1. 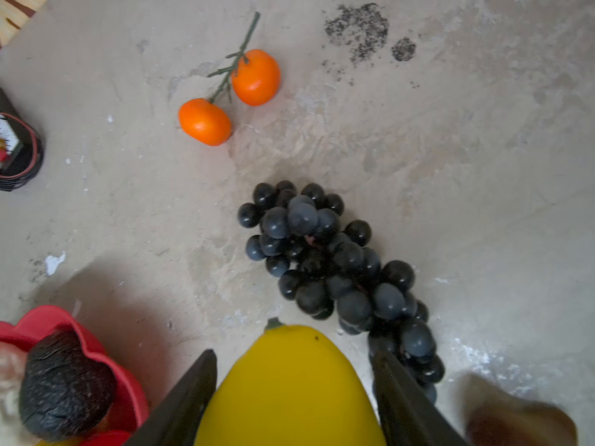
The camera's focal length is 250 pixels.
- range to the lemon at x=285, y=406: 68 mm
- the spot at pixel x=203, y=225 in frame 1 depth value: 234 mm
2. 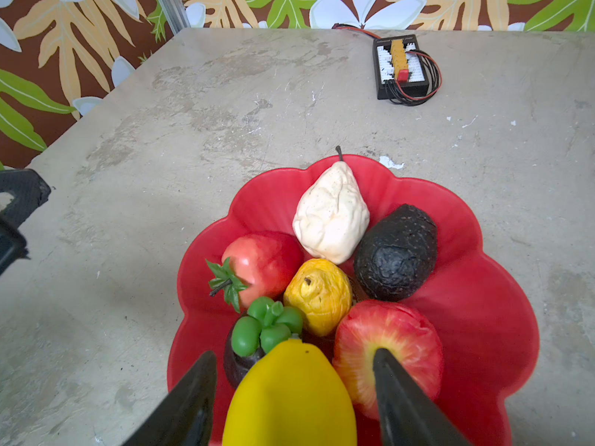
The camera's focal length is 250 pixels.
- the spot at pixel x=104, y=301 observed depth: 267 mm
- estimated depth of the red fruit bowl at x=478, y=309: 178 mm
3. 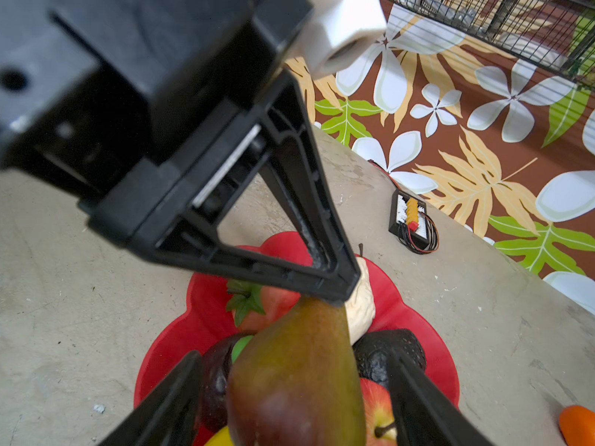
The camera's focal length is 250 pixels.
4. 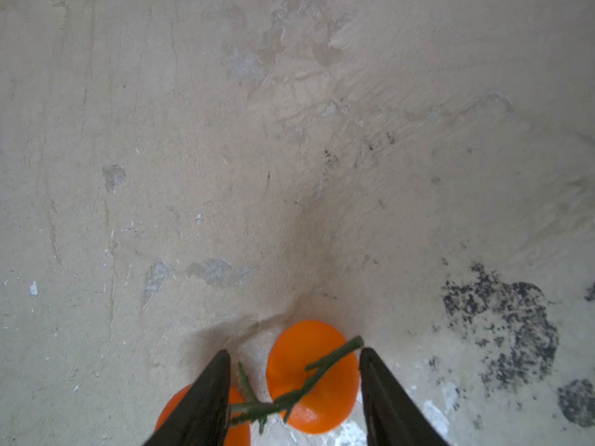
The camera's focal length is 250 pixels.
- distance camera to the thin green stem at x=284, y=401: 99 mm
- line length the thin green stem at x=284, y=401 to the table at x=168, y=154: 147 mm
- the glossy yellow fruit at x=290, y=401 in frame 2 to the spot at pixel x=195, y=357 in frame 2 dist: 97 mm
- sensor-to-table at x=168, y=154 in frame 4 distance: 161 mm
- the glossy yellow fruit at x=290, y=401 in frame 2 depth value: 124 mm
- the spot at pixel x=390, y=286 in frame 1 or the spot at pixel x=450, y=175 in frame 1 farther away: The spot at pixel x=450, y=175 in frame 1
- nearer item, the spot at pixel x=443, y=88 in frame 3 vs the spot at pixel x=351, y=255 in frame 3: The spot at pixel x=351, y=255 in frame 3
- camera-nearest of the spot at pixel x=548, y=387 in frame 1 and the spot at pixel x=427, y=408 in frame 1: The spot at pixel x=427, y=408 in frame 1
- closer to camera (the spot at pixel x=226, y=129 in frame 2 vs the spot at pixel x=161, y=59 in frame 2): The spot at pixel x=226, y=129 in frame 2
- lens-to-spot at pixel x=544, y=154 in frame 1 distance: 175 mm
